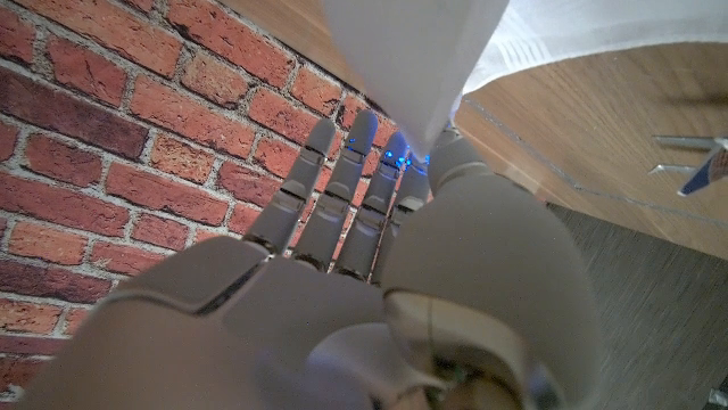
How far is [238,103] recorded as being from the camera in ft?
1.457

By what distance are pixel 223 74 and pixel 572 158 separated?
1.742 ft

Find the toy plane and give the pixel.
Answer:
[696, 170]

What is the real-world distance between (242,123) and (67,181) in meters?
0.273

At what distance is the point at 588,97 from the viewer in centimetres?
19.0

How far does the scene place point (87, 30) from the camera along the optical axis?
1.157 feet

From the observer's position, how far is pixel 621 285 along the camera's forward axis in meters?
1.382

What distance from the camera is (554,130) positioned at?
0.873 feet

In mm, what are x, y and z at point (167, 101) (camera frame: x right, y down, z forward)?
(-322, -166, 407)

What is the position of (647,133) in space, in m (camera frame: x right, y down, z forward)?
(0.218, -0.057, 0.197)

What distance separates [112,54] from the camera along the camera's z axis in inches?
14.52

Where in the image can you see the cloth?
(421, 57)

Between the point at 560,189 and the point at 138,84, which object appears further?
the point at 560,189

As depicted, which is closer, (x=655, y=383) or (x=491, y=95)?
(x=491, y=95)

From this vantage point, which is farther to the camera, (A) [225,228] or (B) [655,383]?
(B) [655,383]

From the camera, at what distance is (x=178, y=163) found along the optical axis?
438 mm

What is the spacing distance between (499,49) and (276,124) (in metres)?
0.401

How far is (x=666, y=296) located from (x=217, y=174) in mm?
2035

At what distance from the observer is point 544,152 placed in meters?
0.340
